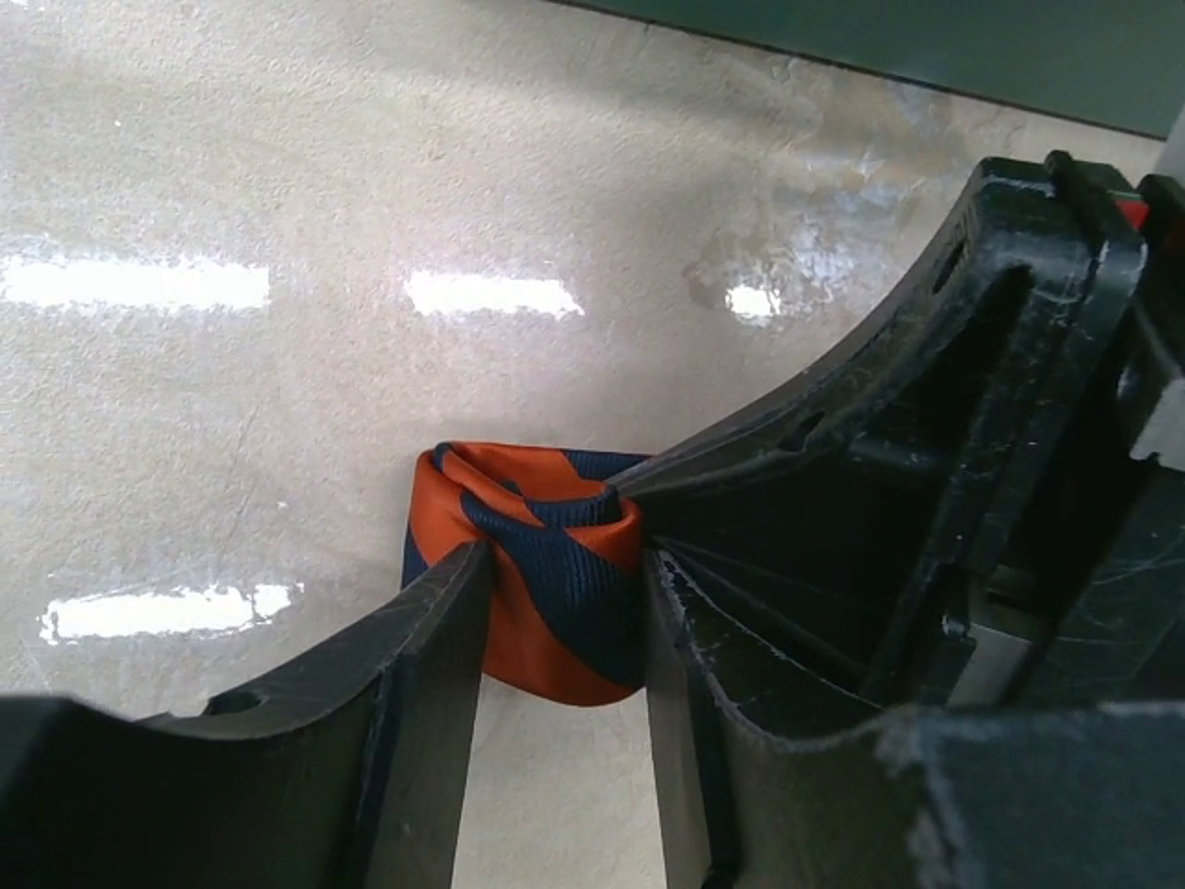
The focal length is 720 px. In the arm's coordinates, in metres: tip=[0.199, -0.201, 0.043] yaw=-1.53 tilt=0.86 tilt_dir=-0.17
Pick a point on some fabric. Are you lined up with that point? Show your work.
Fabric: pixel (565, 610)
Going straight down, the gripper lands at: (564, 569)
Error right in the image ~ -0.001 m
Error up in the image ~ -0.007 m
Image right, in the arm's axes = (cos(yaw), sin(yaw)) = (cos(-1.53), sin(-1.53)) = (0.041, -0.999)
Image up, in the arm's axes = (-sin(yaw), cos(yaw)) = (0.999, 0.041)
Move = error right * image right + error up * image up = -0.001 * (0.041, -0.999) + (-0.007) * (0.999, 0.041) = (-0.007, 0.001) m
New position = tip + move = (0.199, -0.201) + (-0.007, 0.001) = (0.192, -0.200) m
Length of the move = sqrt((-0.007)**2 + 0.001**2) = 0.007 m
Lined up (within 0.02 m)? 0.007 < 0.02, so yes
